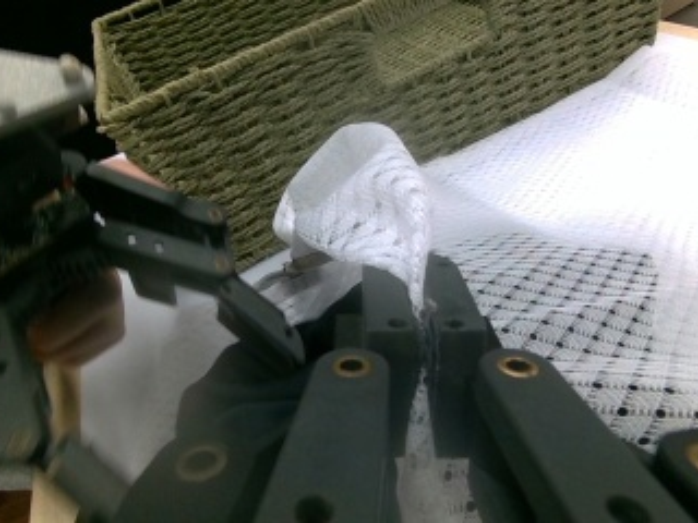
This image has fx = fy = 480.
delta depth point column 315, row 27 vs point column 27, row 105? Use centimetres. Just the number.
13
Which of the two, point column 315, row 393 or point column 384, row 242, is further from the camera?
point column 384, row 242
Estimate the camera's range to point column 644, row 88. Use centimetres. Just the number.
33
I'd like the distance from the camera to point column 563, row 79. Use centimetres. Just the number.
34
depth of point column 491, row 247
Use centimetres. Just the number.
27
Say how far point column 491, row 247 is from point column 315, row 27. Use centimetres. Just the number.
15
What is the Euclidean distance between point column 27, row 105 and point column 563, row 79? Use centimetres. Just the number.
34
